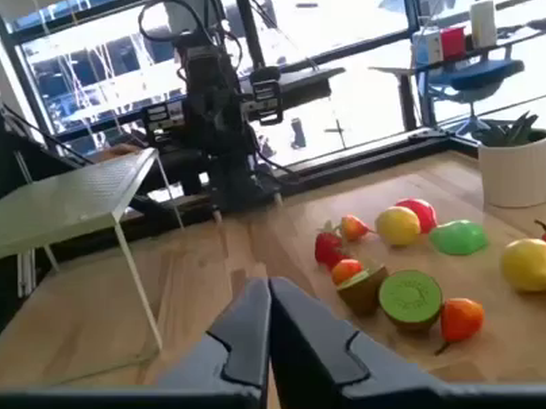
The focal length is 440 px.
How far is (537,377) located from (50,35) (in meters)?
3.839

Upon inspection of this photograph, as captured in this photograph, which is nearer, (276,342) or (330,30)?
(276,342)

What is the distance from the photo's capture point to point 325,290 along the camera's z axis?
17.99 inches

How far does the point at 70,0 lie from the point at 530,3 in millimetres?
3551

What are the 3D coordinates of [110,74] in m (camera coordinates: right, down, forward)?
(-1.304, -1.037, 3.402)

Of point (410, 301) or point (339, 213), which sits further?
point (339, 213)

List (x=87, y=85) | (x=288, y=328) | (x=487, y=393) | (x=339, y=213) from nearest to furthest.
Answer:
(x=487, y=393), (x=288, y=328), (x=339, y=213), (x=87, y=85)

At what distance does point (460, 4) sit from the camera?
3563 mm

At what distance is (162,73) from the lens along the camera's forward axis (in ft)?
11.318

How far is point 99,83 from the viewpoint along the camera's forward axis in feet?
11.236

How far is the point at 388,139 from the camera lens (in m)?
0.891

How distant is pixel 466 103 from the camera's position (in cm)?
339.3

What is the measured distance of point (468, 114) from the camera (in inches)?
143.07

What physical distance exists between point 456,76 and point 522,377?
303.1cm

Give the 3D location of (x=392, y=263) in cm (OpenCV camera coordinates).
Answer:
(12.6, 6.4, 47.9)

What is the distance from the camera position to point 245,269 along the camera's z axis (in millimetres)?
547

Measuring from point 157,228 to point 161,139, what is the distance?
0.222 meters

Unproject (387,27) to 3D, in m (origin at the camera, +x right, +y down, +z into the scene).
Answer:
(0.903, -1.420, 3.641)

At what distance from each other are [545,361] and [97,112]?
12.060 feet

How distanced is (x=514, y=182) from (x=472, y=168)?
0.162 meters

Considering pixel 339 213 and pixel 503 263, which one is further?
pixel 339 213

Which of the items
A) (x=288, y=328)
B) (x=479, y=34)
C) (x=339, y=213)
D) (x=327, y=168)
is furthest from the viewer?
(x=479, y=34)

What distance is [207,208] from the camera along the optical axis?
2.474 feet
